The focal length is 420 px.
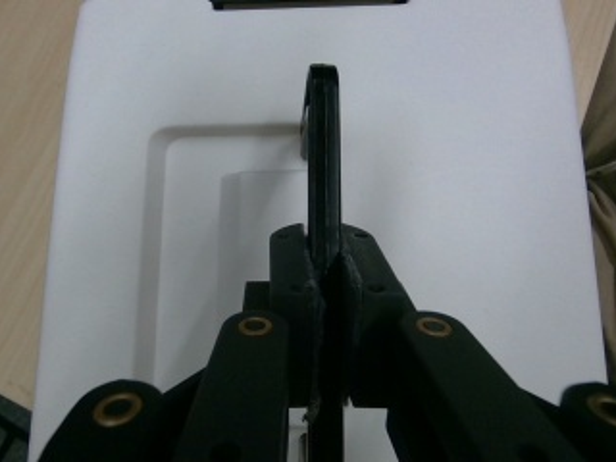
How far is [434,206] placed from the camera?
0.126 metres

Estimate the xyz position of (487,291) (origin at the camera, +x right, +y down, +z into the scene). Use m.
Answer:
(0.050, 0.017, 0.119)

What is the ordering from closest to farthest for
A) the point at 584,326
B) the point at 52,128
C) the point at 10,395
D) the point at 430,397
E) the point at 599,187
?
the point at 430,397, the point at 584,326, the point at 10,395, the point at 52,128, the point at 599,187

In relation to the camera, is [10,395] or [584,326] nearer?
[584,326]

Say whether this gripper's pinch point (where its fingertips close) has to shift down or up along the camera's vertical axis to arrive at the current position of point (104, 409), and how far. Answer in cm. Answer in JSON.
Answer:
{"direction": "down", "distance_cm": 1.6}

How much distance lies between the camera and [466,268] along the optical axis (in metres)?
0.121

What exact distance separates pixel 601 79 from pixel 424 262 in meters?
0.428

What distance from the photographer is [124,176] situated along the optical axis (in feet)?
0.414

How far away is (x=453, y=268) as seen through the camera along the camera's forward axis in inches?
4.79

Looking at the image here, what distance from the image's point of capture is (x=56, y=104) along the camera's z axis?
0.333 meters

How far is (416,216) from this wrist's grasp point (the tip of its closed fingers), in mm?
35

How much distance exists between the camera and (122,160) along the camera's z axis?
127mm

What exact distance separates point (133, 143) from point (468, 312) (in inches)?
4.41

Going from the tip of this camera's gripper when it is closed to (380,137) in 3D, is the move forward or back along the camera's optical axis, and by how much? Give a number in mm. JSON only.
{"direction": "forward", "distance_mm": 19}

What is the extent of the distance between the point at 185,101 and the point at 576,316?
0.427ft

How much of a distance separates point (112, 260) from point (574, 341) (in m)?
0.131

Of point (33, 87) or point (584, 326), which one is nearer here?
point (584, 326)

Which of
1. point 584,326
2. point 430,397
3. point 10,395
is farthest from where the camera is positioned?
point 10,395

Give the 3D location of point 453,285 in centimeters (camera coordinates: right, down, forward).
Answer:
(4.1, 1.5, 12.0)

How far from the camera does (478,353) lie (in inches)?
2.58

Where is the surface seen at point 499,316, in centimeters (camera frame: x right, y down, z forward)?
(5.2, 2.3, 11.7)

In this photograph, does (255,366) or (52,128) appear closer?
(255,366)

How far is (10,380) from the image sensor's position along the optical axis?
289mm

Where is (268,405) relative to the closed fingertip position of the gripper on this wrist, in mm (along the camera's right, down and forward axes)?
(-7, 15, -60)

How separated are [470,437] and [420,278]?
7.5cm

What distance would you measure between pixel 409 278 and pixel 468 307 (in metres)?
0.018

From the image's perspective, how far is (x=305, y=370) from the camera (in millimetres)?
78
